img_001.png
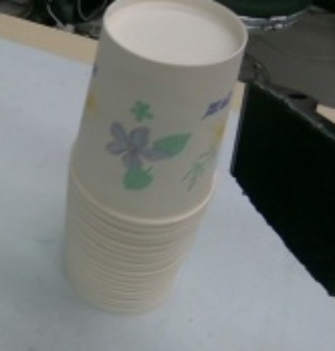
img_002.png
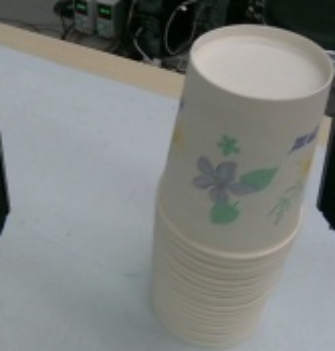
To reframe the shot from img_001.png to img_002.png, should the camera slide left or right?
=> left
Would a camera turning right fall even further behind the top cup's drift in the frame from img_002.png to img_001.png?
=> yes
